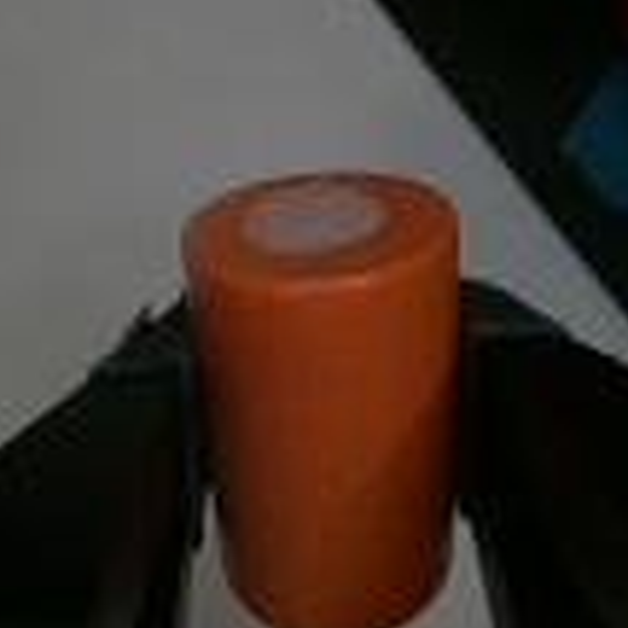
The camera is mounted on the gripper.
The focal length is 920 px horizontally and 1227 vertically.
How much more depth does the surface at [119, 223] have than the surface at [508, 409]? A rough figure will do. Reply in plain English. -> From the viewpoint, the surface at [119, 223] is farther than the surface at [508, 409] by approximately 0.14m.
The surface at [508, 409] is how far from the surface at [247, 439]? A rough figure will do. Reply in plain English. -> Between the surface at [247, 439] and the surface at [508, 409], the distance is 0.03m.
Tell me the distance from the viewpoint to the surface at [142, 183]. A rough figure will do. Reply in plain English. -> Looking through the camera, the surface at [142, 183] is about 0.25m away.
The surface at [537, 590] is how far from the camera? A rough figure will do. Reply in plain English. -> The distance between the lens and the surface at [537, 590] is 0.12m.
